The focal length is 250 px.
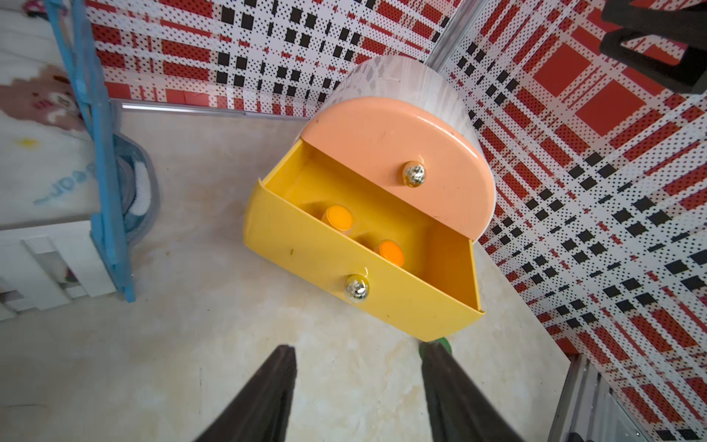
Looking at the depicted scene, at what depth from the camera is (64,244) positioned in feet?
0.584

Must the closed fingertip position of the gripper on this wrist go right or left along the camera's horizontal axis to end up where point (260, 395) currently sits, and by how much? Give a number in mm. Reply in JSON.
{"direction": "left", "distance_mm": 27}

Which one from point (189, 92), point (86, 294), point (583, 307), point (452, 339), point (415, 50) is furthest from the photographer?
point (415, 50)

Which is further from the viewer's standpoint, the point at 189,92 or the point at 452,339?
the point at 189,92

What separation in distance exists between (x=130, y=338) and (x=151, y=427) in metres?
0.077

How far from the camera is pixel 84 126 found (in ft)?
0.782

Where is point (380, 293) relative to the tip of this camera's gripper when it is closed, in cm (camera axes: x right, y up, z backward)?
(2.1, -1.5, -13.5)

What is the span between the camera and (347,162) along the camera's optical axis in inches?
9.59

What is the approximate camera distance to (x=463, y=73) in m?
0.645

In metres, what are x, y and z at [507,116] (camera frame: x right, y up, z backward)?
(0.356, 0.225, -0.589)

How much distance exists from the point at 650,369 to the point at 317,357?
2.180 feet

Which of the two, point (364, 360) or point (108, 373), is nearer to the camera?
point (108, 373)

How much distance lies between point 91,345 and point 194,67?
41.6 centimetres

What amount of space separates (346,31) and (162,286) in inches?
20.90

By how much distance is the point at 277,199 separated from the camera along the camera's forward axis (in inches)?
7.39

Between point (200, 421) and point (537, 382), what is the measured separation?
531 millimetres

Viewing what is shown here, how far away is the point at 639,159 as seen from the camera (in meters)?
0.450

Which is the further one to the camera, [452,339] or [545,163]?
[545,163]

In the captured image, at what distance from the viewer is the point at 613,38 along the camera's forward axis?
240mm

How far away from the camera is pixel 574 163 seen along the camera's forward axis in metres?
0.517

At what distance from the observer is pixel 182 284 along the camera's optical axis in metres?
0.281

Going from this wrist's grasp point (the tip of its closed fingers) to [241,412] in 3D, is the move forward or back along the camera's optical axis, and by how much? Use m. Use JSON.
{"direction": "back", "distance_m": 0.031}

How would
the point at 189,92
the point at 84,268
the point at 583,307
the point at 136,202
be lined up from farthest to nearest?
1. the point at 583,307
2. the point at 189,92
3. the point at 136,202
4. the point at 84,268

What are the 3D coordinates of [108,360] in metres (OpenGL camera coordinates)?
(-0.223, -0.119, -0.222)

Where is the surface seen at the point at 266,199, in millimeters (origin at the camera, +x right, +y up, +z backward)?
(-69, 13, -190)

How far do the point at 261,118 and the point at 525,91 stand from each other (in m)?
0.581

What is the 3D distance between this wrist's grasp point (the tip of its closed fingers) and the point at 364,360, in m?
0.265
